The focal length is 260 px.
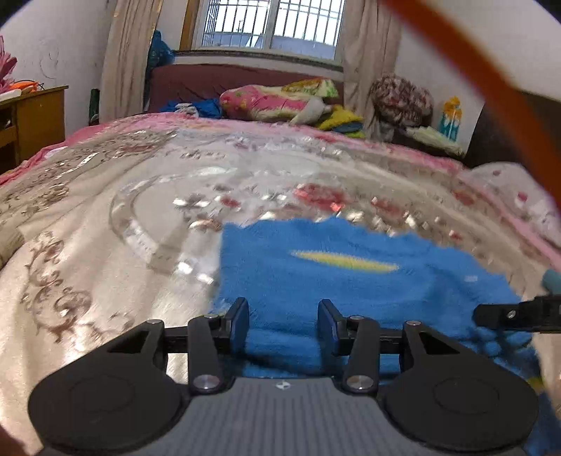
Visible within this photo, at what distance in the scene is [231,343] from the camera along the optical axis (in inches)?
3.78

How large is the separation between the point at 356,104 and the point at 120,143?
1808 millimetres

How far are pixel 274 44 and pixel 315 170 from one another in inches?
80.88

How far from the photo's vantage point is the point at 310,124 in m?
1.488

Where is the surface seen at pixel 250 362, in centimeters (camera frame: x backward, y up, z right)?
(-14.4, -7.0, -2.0)

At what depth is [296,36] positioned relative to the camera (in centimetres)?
177.8

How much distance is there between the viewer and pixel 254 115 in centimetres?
146.5

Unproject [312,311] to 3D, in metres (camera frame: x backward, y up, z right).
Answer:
(-0.173, -0.045, 0.019)

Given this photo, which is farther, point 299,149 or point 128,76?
point 128,76

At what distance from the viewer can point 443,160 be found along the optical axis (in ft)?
3.673

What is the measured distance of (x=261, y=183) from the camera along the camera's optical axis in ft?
1.396

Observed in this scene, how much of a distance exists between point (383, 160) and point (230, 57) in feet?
5.764

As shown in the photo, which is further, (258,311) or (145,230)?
(145,230)

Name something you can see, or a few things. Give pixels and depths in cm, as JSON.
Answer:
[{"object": "bedspread", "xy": [105, 216], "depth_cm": 25.4}, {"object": "blue sweater", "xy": [336, 280], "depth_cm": 20.5}]

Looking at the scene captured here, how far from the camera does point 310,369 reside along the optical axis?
145 millimetres

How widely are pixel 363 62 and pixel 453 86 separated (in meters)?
0.729

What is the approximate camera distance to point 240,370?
0.137 m

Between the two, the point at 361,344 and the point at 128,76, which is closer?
the point at 361,344
